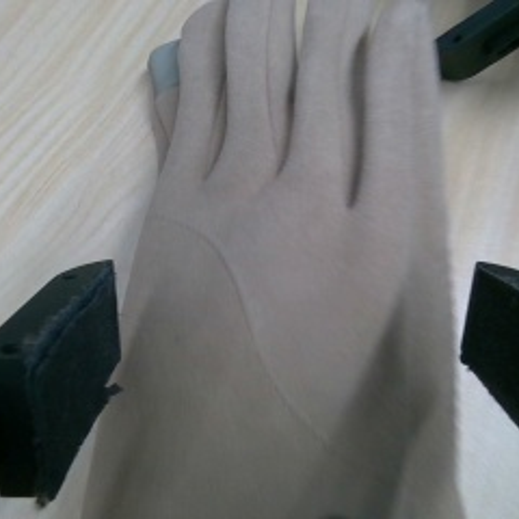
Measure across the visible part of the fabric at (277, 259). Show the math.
Physical size ~ 10.4 cm
Edge pixels: (137, 259), (446, 259)
Apparent size = 446 - 137 = 309 px
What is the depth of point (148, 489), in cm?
11.3
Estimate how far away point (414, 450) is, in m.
0.12
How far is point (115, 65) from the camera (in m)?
0.19
